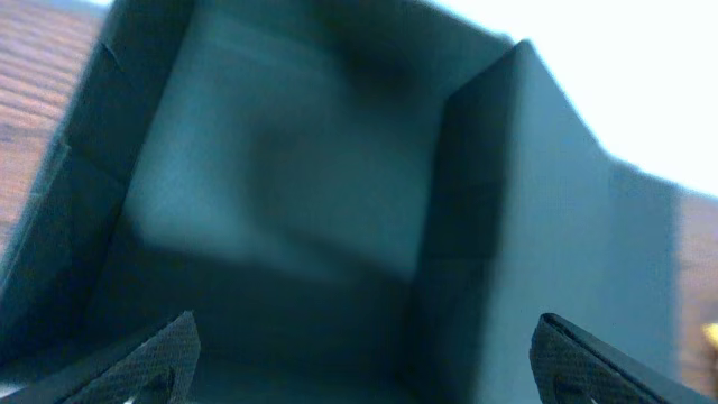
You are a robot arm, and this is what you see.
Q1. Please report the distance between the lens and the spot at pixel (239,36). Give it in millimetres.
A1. 230 millimetres.

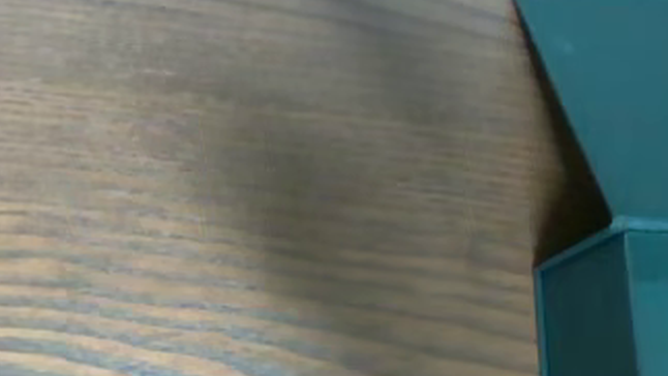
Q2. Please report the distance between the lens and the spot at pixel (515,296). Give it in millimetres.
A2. 331 millimetres.

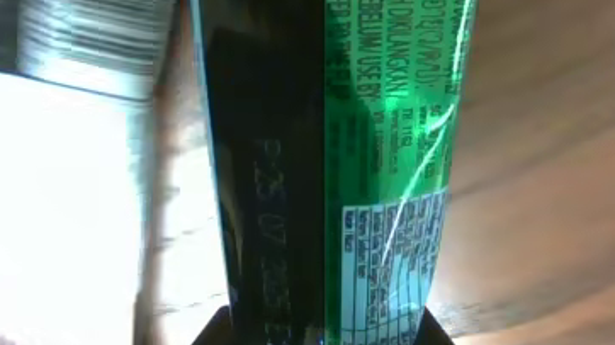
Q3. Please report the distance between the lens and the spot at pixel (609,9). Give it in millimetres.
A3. 94 millimetres.

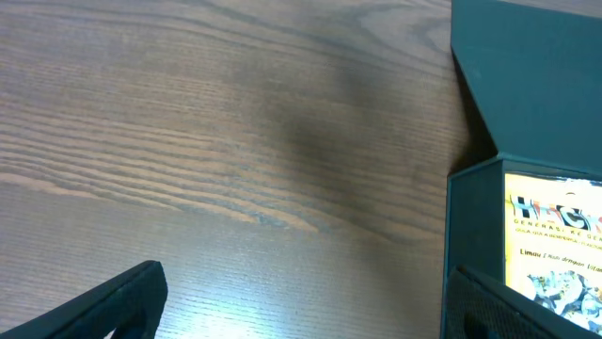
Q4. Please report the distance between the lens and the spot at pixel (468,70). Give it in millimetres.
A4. 340 millimetres.

